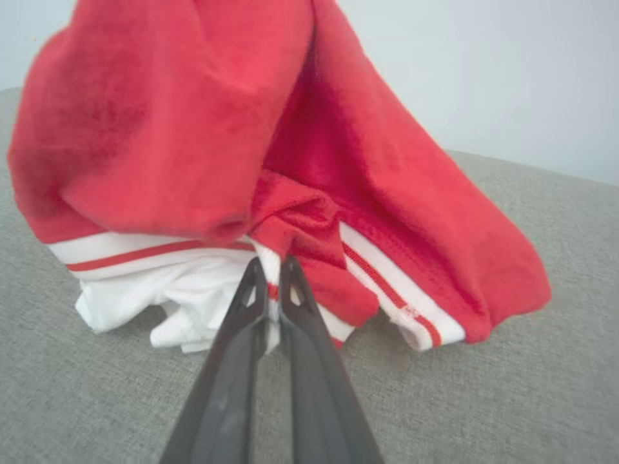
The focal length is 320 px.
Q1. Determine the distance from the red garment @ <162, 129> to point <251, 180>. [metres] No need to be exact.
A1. approx 0.03 m

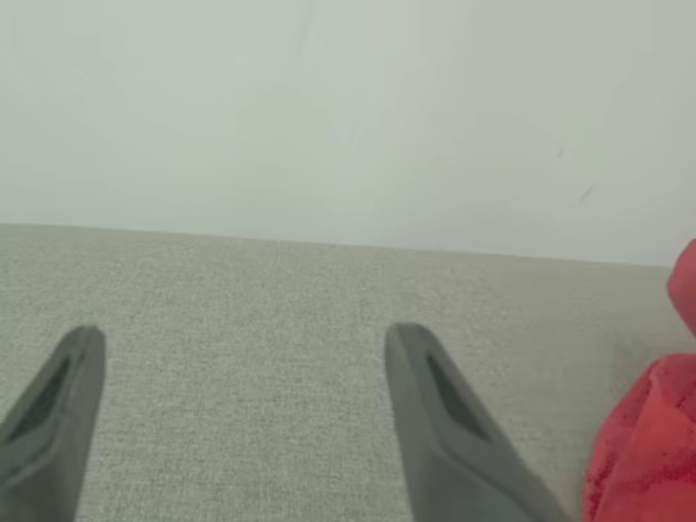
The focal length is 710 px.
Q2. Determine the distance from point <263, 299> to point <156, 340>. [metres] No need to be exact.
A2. approx 0.07 m

